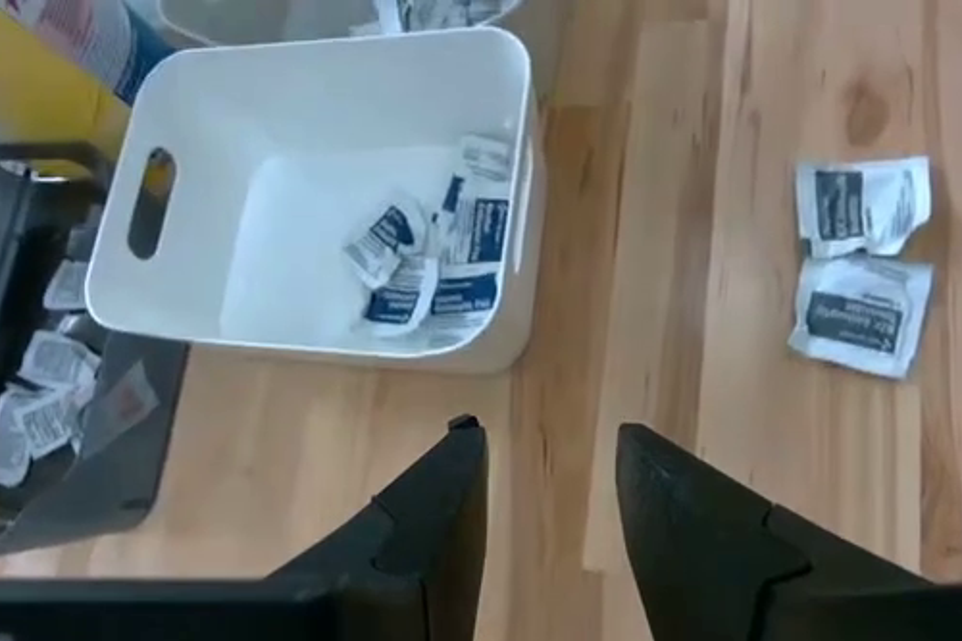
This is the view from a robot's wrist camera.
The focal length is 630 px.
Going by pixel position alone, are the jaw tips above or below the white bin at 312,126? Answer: below
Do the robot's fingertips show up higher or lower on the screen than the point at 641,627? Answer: higher
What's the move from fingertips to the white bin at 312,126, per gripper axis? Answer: left: 11.6 centimeters, up: 5.5 centimeters, forward: 26.1 centimeters
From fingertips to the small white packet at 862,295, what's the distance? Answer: 21.7 centimeters
